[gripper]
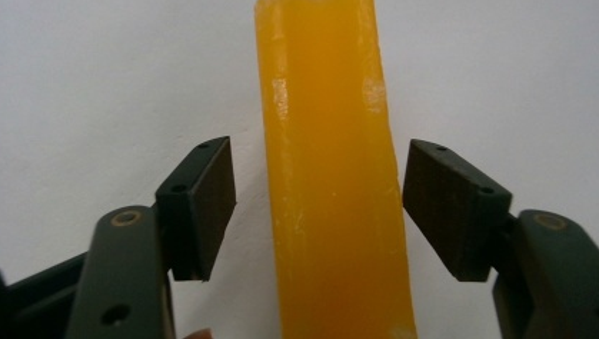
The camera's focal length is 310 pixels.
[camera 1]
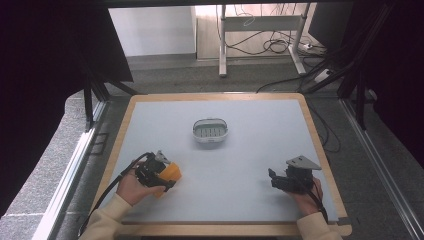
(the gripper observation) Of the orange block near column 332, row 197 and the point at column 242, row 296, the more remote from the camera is the point at column 242, row 296.
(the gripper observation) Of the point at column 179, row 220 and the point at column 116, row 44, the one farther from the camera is the point at column 116, row 44.
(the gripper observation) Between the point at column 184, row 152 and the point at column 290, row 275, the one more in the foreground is the point at column 290, row 275.
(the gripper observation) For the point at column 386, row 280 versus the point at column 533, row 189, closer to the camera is the point at column 386, row 280.
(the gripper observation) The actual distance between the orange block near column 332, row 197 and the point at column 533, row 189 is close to 11.5 centimetres.
